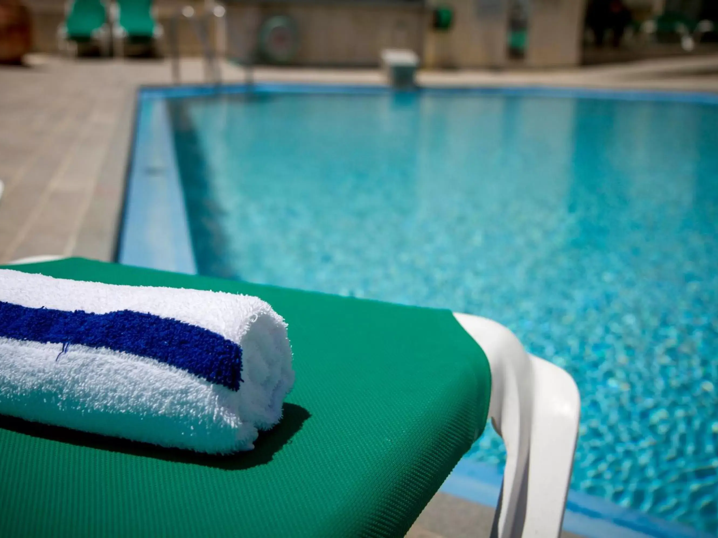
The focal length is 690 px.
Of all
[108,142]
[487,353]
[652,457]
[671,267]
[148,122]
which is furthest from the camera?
[148,122]

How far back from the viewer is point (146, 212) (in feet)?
11.8

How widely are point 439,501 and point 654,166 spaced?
520cm

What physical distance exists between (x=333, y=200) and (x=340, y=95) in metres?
5.37

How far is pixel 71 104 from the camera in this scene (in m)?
6.52

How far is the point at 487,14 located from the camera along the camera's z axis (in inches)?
507

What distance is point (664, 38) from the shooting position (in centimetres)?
1685

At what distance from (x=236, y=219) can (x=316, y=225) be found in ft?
1.65

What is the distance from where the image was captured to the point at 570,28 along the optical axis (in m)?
13.3

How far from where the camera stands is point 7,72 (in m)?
9.13

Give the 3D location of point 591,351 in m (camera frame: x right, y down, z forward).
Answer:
(0.88, 0.31, 2.61)

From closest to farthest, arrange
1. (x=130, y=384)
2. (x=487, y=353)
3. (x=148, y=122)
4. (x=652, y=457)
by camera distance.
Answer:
(x=130, y=384) < (x=487, y=353) < (x=652, y=457) < (x=148, y=122)

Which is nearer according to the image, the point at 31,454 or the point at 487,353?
the point at 31,454

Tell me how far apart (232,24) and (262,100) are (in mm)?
4247

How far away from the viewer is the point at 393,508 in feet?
2.61

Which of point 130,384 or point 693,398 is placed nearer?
point 130,384

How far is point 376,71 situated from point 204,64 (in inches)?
123

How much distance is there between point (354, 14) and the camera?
12853 millimetres

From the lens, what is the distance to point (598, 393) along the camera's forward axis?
2309mm

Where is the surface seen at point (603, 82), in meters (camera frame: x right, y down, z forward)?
(4.05, -3.09, 11.43)

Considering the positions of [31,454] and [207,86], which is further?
[207,86]

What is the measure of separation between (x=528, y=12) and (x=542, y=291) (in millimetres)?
11318

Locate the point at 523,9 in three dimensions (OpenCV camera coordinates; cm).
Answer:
(314, -495, 1313)
